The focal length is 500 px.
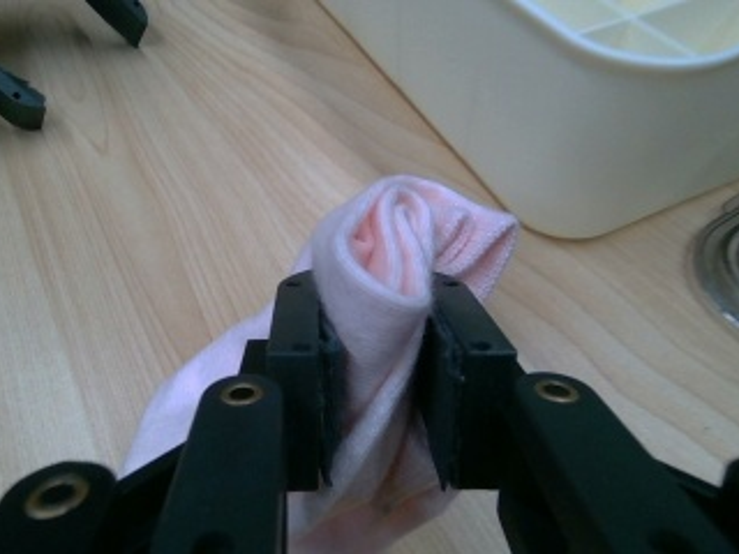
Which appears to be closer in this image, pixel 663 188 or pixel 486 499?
pixel 486 499

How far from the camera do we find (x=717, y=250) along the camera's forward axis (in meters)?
0.189

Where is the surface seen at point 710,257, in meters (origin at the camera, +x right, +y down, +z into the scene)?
(0.120, -0.007, 0.188)

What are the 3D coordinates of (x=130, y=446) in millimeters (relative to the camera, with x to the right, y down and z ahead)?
(-72, 52, 145)

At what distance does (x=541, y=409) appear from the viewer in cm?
6.7

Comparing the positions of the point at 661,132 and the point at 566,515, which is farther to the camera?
the point at 661,132

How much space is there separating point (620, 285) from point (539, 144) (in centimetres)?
5.9

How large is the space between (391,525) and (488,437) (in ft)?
0.140

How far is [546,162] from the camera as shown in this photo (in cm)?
16.9

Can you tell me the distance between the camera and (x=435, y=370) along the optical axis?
0.084 meters

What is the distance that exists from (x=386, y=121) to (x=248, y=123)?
6.6 centimetres

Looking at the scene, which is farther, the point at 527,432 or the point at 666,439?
the point at 666,439

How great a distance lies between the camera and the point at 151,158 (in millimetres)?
220

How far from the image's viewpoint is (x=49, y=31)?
0.941ft

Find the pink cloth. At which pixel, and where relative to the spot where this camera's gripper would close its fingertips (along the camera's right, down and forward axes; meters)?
(402, 248), offset (0.007, -0.014, -0.021)

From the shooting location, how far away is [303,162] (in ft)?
0.717

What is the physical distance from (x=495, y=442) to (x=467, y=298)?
0.083 ft

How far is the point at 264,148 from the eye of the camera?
0.734ft
